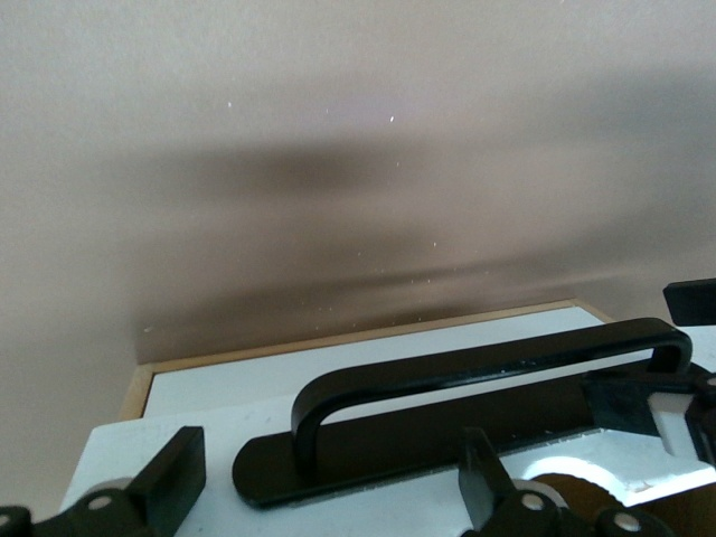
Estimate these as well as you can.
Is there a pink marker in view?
No.
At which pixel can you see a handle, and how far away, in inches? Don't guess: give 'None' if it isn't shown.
(481,375), 5.8in
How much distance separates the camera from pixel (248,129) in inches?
9.7in.
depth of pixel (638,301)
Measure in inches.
15.7in.
